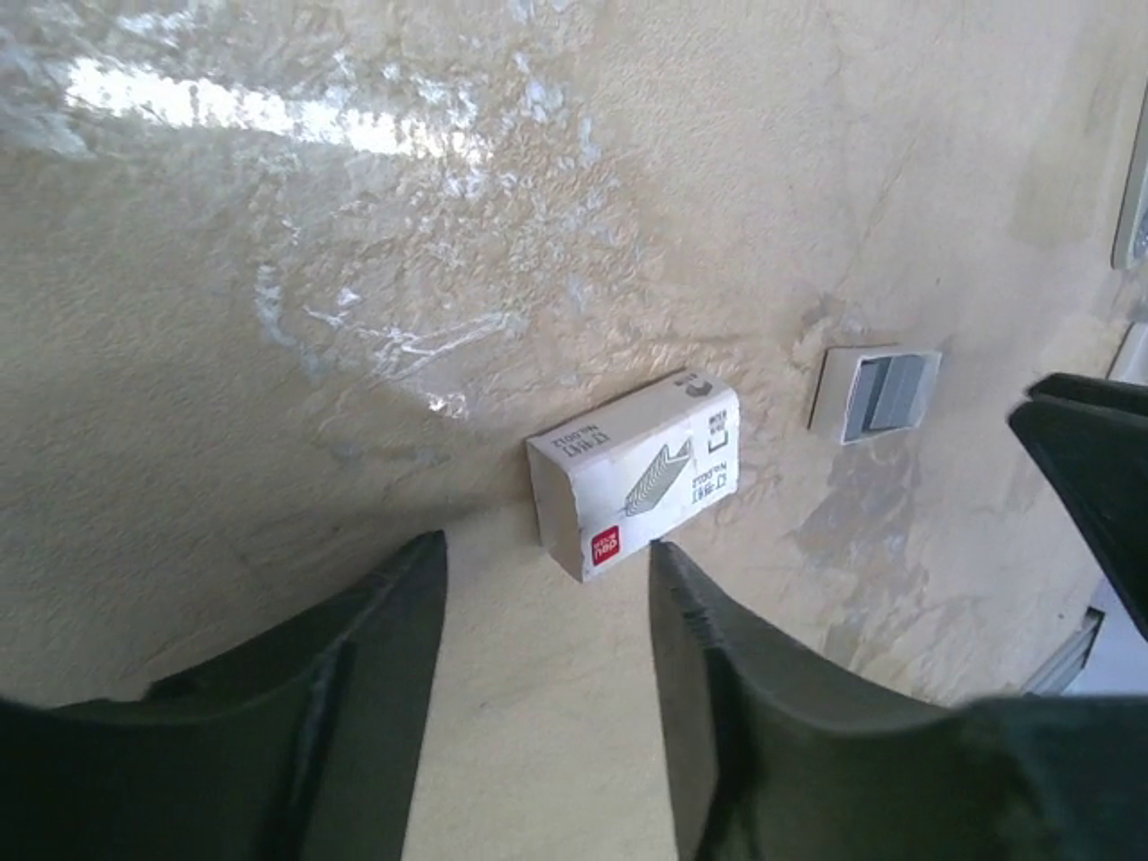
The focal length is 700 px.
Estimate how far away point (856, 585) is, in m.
0.307
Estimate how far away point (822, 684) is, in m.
0.075
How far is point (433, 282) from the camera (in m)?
0.132
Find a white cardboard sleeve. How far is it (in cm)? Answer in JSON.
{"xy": [628, 470], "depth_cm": 15.9}
